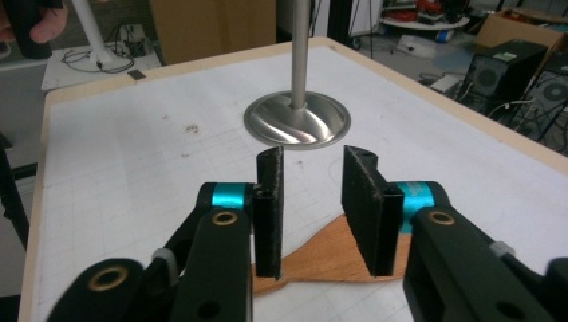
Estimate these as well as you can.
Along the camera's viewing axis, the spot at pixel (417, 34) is 100.1 inches out.
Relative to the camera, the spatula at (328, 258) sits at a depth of 9.0 inches.
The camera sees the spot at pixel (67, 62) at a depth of 74.0 inches.
